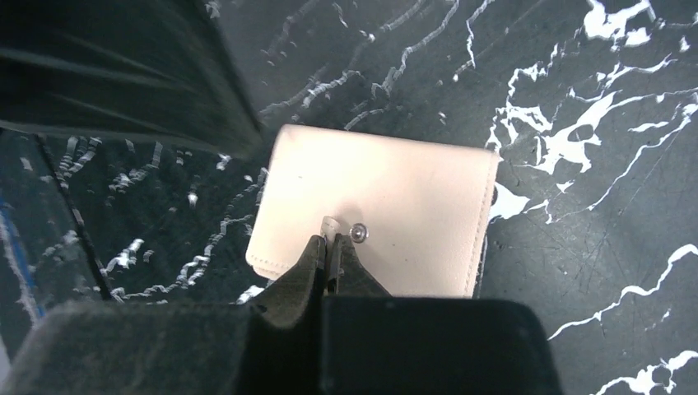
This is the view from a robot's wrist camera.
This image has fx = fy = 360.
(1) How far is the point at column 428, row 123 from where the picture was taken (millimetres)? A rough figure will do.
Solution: About 169 mm.
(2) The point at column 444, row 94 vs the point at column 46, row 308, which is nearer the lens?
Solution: The point at column 444, row 94 is closer.
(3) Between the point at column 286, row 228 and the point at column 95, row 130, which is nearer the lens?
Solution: I'd say the point at column 95, row 130.
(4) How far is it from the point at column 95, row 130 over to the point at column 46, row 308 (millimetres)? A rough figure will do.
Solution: Best guess: 250 mm.
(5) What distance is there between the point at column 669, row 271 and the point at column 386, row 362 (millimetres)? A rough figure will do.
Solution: It comes to 163 mm.
